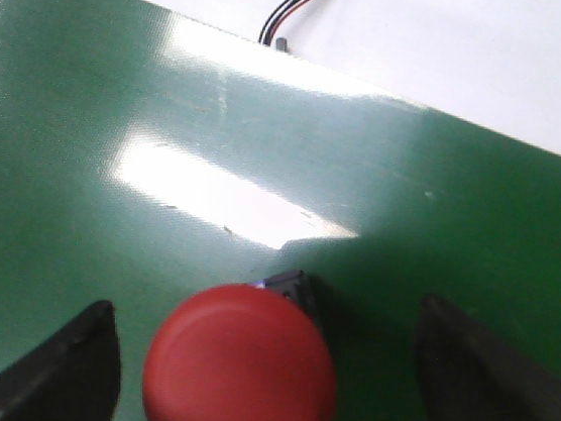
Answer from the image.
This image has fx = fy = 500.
Of the spot at pixel (235, 209) and the spot at pixel (31, 399), which sits deeper in the scene? -> The spot at pixel (235, 209).
Which lies at a shorter distance from the camera: the spot at pixel (221, 309) or the spot at pixel (221, 241)? -> The spot at pixel (221, 309).
Taking depth into account, what's the distance between the spot at pixel (31, 399) and the spot at pixel (89, 54)? -> Around 14.5 cm.
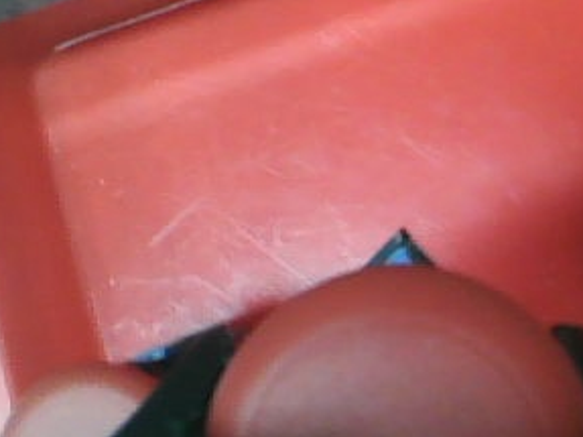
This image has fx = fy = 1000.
Of the spot at pixel (484, 389) and the spot at pixel (352, 141), which sits deeper in the scene? -> The spot at pixel (352, 141).
Which lies at a shorter distance from the camera: the spot at pixel (498, 198) or the spot at pixel (439, 385)? -> The spot at pixel (439, 385).
Taking depth into account, what's the distance between the spot at pixel (198, 244) and the spot at pixel (439, 385)? -> Around 18.5 cm.
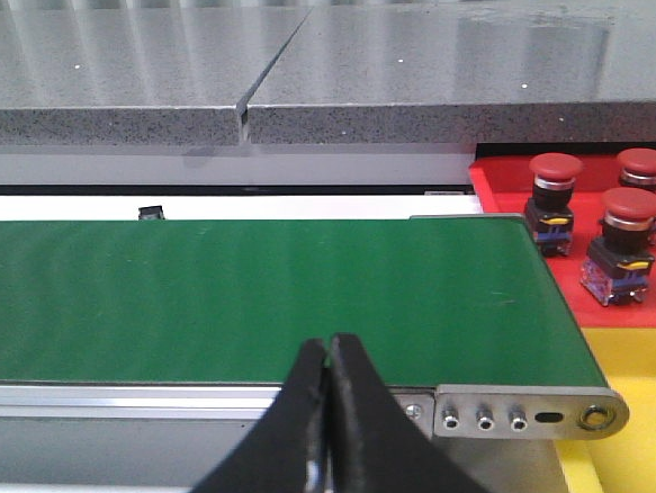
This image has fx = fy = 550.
Of the spot at pixel (487, 341) and the spot at pixel (6, 157), which sits deeper in the scene? -> The spot at pixel (6, 157).
Which lies at a shorter distance from the camera: the spot at pixel (281, 72) or the spot at pixel (349, 137)? -> The spot at pixel (349, 137).
Taking depth into account, what's the distance between the spot at pixel (6, 157) and the spot at pixel (487, 341)? -> Around 52.3 cm.
